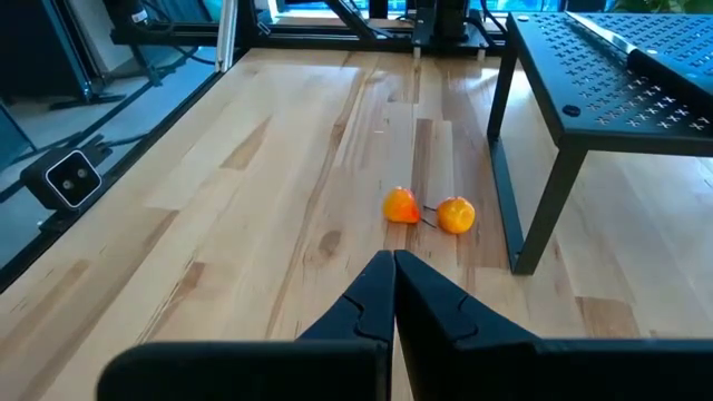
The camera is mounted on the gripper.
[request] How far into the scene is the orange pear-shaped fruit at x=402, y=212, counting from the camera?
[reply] Maybe 32.1 cm.
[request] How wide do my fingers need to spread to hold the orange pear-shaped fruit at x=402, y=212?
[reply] It's about 3.0 cm across.
